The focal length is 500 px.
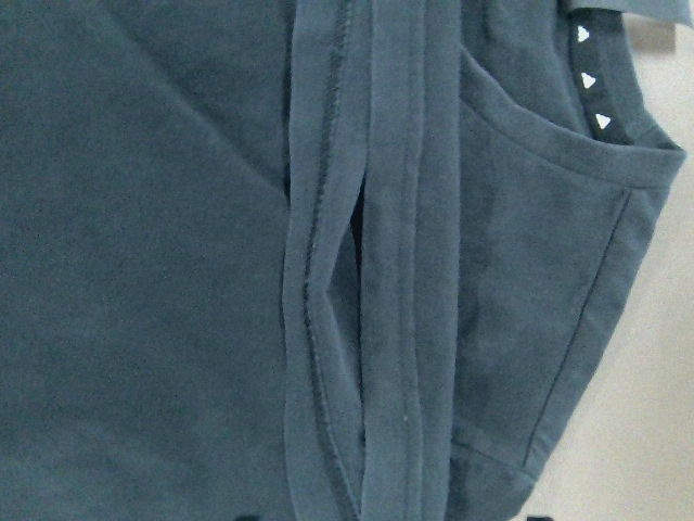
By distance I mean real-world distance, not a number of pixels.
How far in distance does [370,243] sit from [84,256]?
0.390 feet

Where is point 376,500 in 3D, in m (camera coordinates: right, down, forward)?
(0.011, 0.096, 0.199)

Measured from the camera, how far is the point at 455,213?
0.209 m

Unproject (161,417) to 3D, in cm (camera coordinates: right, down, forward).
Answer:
(-7.6, 6.4, 20.4)

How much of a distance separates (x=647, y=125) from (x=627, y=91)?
17mm

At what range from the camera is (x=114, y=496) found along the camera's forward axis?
7.91 inches

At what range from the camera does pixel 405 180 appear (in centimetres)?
20.8

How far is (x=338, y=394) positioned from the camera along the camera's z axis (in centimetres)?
20.1

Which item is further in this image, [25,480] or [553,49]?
[553,49]

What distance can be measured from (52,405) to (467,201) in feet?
0.621

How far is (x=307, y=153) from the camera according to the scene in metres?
0.211

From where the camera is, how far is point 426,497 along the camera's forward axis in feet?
0.656

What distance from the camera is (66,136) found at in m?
0.212

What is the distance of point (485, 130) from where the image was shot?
215 millimetres

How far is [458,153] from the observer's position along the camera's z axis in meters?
0.211

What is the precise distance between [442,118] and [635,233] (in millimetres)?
95

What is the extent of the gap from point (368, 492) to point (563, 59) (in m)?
0.200

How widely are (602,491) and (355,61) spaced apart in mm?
209

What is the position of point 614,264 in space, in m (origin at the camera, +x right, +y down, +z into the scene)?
(0.113, 0.002, 0.212)
